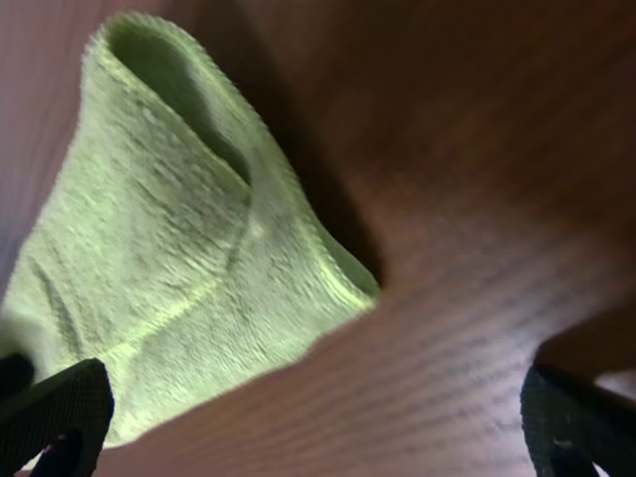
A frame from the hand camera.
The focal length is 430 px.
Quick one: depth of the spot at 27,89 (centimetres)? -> 21.7 cm, roughly.
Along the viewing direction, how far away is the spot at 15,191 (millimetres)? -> The camera is 263 mm from the spot at 15,191.
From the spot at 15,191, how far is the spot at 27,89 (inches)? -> They're about 3.0 in apart.
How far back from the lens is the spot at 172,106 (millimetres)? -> 118 mm or so.
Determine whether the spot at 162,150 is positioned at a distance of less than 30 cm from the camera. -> yes
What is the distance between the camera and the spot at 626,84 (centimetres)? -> 7.3 cm from the camera.
